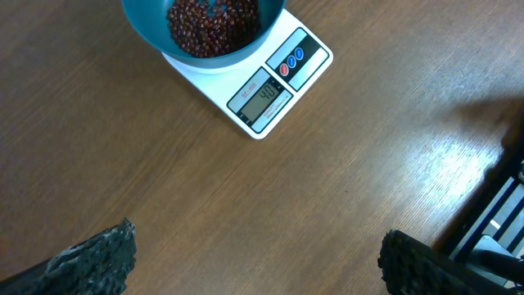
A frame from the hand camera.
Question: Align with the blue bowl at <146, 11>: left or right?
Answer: Left.

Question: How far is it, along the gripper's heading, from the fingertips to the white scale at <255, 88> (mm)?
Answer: 261 millimetres.

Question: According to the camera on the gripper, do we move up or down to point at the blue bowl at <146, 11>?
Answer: Up.

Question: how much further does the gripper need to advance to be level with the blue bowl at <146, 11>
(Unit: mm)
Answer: 254 millimetres.

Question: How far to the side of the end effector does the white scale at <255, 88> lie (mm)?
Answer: Left: 8 millimetres.

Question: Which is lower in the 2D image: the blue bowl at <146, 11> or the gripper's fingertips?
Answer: The gripper's fingertips.

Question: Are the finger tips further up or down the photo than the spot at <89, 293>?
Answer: Up.

